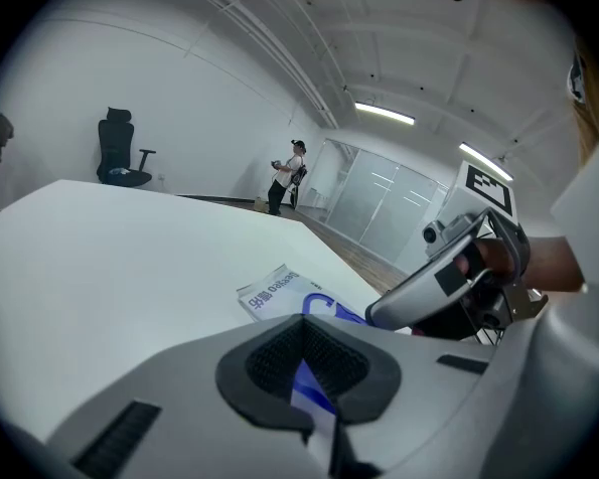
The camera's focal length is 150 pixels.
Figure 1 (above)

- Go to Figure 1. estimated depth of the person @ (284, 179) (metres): 2.56
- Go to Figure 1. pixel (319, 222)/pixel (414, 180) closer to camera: pixel (414, 180)
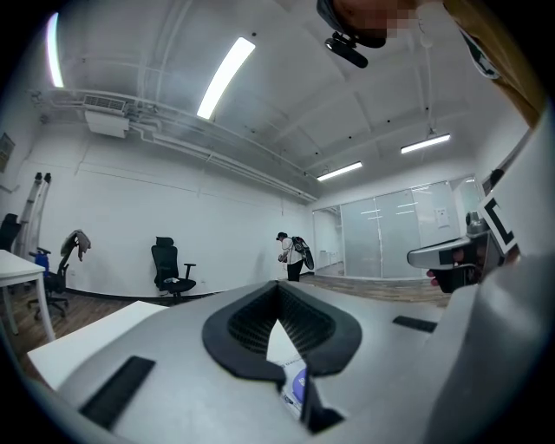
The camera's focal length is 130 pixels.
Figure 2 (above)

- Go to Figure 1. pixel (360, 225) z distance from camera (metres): 3.92
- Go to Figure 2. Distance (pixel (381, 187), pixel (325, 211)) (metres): 2.01
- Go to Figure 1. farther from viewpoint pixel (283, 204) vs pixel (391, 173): pixel (283, 204)
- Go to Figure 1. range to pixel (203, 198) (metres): 2.39
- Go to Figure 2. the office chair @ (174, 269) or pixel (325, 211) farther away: pixel (325, 211)
